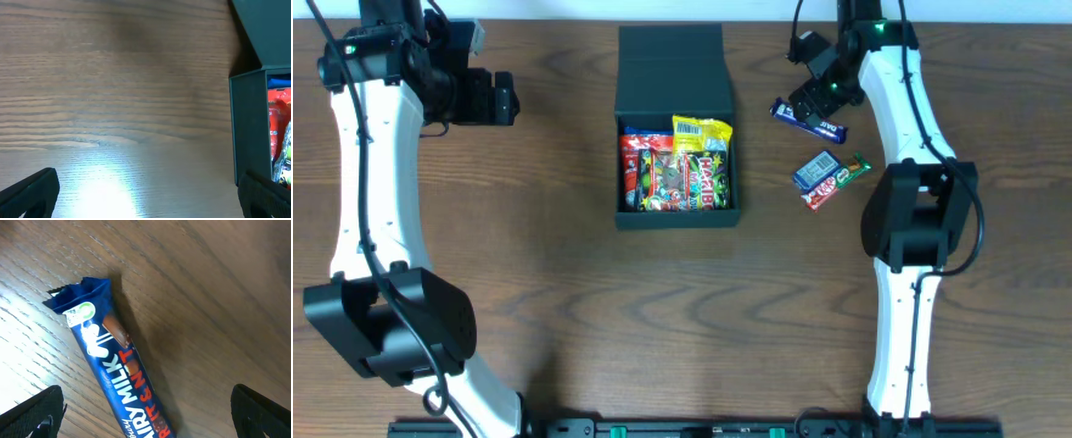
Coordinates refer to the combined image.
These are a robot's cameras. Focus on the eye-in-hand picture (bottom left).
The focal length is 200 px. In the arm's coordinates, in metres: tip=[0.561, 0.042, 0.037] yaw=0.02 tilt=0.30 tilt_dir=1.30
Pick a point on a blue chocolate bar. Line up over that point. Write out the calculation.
Blue chocolate bar: at (113, 371)
Going straight down, the gripper lands at: (140, 378)
Offset right in the image ≈ -0.016 m
Offset up in the image ≈ 0.005 m
Image right, in the arm's axes = (cos(yaw), sin(yaw)) = (cos(0.02), sin(0.02)) = (1.000, 0.020)
Image up, in the arm's axes = (-sin(yaw), cos(yaw)) = (-0.020, 1.000)
Move = offset right × image right + offset up × image up = -0.016 × (1.000, 0.020) + 0.005 × (-0.020, 1.000) = (-0.016, 0.005) m
New position = tip + move = (0.561, 0.042) + (-0.016, 0.005) = (0.545, 0.047) m
Length of the move = √((-0.016)² + 0.005²) = 0.017 m
Lined up to begin with (within 0.02 m)? 0.017 < 0.02, so yes
